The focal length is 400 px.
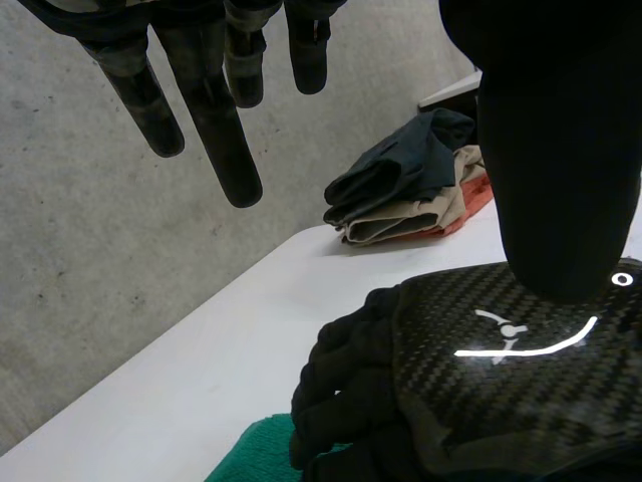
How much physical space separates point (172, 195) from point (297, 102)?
471mm

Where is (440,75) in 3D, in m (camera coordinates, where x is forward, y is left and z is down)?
(1.948, -0.591, -0.838)

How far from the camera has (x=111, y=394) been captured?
20.90 inches

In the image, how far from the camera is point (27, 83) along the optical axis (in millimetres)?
558

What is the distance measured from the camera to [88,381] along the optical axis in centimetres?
57.7

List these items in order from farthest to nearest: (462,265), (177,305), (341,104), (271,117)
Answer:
(341,104) > (271,117) > (177,305) > (462,265)

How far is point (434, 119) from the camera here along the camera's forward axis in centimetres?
60.1

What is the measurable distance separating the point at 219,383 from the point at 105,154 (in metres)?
0.43

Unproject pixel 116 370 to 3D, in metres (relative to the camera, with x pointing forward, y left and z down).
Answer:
(0.605, 0.317, 0.194)

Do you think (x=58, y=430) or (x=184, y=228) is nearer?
(x=58, y=430)

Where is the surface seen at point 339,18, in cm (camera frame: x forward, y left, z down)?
(124.5, -5.6, -71.9)

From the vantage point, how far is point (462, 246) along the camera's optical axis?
0.54 meters

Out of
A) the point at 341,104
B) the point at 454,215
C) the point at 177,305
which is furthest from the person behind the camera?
the point at 341,104

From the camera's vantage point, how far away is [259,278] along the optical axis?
0.75 meters

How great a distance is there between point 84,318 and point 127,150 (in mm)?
284

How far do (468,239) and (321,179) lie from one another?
591 millimetres

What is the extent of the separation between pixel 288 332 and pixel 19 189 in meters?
0.42

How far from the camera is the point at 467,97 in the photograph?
164.7 centimetres

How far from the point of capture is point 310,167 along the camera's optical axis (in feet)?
3.45

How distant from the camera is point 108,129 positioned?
64.2 cm

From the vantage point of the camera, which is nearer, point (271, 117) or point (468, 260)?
point (468, 260)

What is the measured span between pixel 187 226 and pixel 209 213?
58 millimetres
